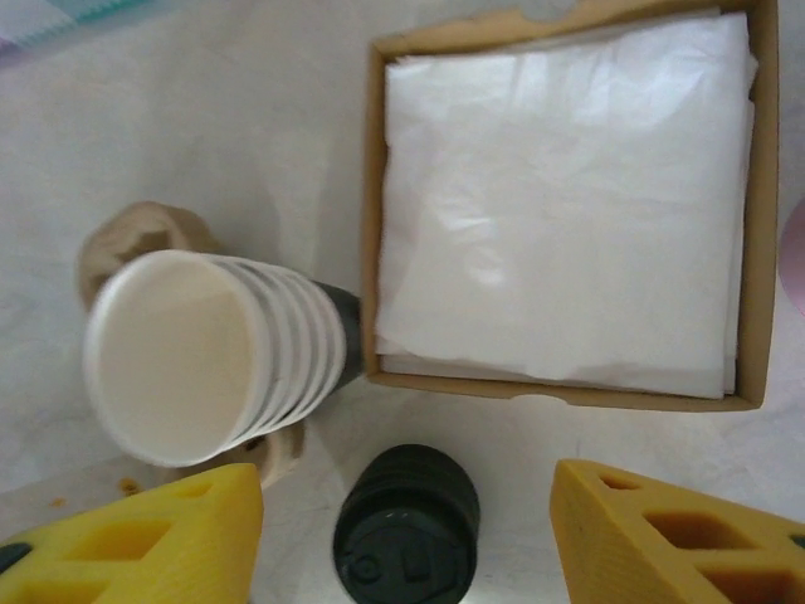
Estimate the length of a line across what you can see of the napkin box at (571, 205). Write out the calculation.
Actual size ≈ 21.9 cm
Edge pixels: (364, 205), (776, 205)
Apparent size = 776 - 364 = 412 px
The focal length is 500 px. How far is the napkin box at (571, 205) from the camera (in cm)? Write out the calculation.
Distance = focal length × actual size / apparent size = 500 × 21.9 / 412 = 26.6 cm
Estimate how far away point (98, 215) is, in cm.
45.0
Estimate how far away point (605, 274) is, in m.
0.28
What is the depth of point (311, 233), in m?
0.38
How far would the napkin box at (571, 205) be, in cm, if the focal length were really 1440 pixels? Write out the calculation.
Distance = focal length × actual size / apparent size = 1440 × 21.9 / 412 = 76.5 cm
